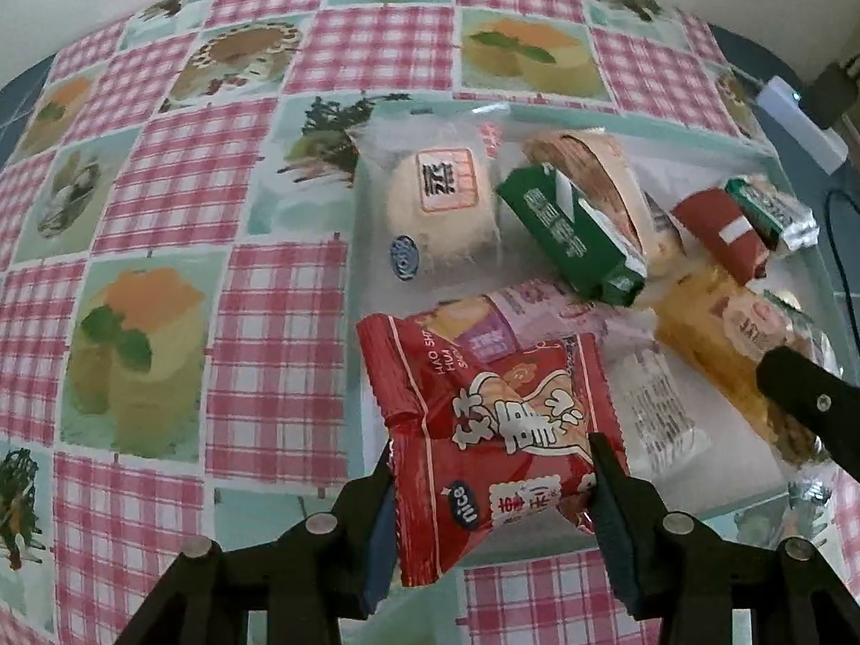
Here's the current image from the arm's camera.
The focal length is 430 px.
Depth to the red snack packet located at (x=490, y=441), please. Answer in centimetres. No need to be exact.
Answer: about 10 centimetres
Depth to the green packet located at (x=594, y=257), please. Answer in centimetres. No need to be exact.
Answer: about 16 centimetres
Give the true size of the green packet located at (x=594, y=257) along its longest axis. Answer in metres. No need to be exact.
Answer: about 0.08 metres
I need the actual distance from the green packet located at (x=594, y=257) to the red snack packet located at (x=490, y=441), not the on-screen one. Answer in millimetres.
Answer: about 91 millimetres
